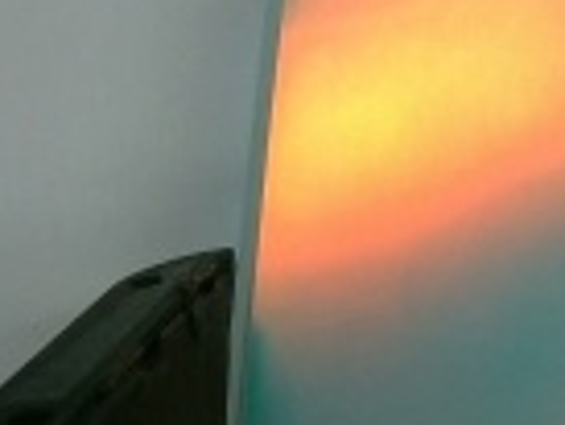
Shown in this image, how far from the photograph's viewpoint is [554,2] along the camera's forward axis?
89 millimetres

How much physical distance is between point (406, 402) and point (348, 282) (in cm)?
1.3

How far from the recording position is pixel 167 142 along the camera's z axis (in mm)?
148

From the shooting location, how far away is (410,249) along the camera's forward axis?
0.085 m

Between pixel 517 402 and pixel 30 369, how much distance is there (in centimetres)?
4.1

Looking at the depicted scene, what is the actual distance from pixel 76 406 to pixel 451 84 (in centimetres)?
4.6

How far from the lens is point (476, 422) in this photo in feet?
0.263

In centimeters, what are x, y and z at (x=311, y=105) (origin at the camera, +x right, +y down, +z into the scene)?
(0.3, -1.1, 9.1)

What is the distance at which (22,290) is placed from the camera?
139 mm

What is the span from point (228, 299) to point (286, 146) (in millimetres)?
16

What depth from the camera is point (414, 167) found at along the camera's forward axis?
0.087m

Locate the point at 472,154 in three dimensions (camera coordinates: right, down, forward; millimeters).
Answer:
(18, -6, 86)

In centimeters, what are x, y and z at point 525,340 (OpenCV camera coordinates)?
(2.3, 1.2, 8.1)

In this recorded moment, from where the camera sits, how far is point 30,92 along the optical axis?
0.510ft

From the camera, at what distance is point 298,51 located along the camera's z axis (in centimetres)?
9.4

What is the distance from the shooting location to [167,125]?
15.0cm
